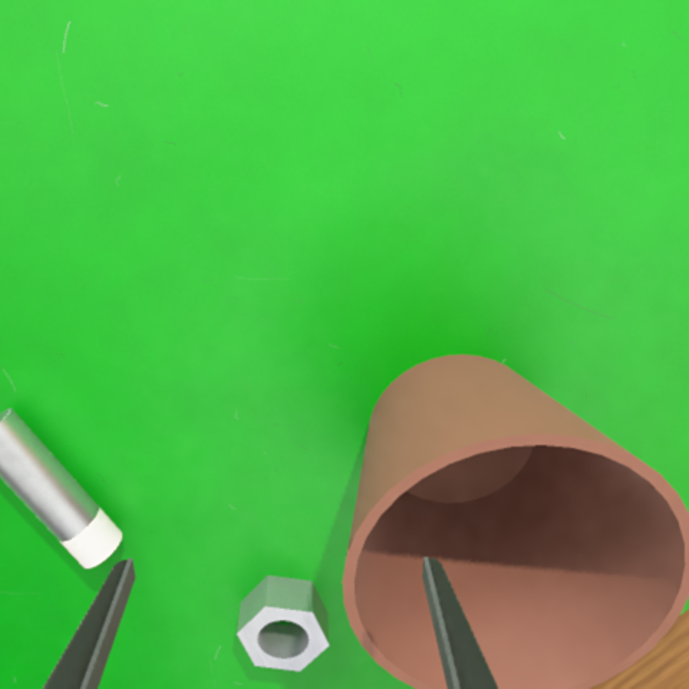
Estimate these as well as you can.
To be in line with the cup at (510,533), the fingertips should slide 7.7cm to the right.
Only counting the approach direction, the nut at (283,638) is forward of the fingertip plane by 9.6cm.
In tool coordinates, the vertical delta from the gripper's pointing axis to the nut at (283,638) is 12.7cm down.
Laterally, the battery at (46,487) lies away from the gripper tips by 8.7cm to the left.
